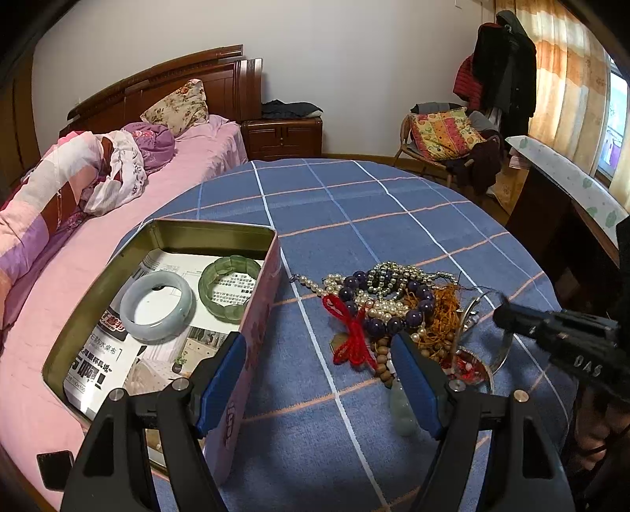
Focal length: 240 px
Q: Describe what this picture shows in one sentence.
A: A gripper reaches over a round table in a bedroom, where a tin holding two bangles sits beside a pile of beaded jewellery.
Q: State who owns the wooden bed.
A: I can't tell from the photo who owns the bed.
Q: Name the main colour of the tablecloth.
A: Blue
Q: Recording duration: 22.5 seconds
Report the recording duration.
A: 22.5 seconds
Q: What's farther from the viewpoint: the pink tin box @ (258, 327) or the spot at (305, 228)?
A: The spot at (305, 228).
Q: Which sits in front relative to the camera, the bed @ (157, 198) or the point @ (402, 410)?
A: The point @ (402, 410).
